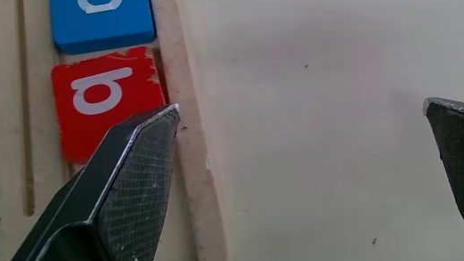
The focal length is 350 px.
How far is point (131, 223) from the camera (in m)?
0.066
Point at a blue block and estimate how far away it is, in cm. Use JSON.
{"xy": [100, 4], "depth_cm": 11.7}
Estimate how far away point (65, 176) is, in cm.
10.2
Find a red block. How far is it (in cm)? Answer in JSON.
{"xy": [101, 91], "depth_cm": 10.6}
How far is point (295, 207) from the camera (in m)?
0.113
